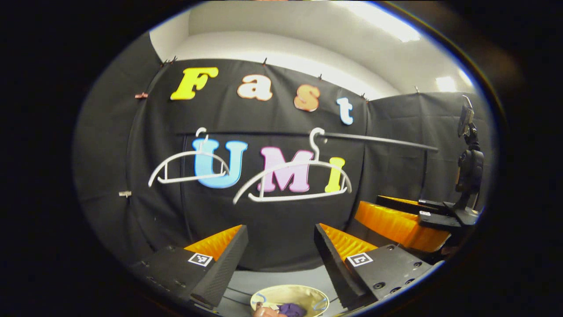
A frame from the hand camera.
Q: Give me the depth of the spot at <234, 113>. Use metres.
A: The depth of the spot at <234, 113> is 0.75 metres.
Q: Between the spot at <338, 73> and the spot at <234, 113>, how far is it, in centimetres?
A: The distance separating the spot at <234, 113> and the spot at <338, 73> is roughly 134 centimetres.
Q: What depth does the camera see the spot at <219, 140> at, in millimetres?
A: The spot at <219, 140> has a depth from the camera of 728 millimetres.
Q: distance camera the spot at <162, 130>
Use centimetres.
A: From the lens, the spot at <162, 130> is about 61 centimetres away.
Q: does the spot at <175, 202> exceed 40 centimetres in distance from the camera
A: Yes
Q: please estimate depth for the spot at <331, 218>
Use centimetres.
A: The estimated depth of the spot at <331, 218> from the camera is 91 centimetres.
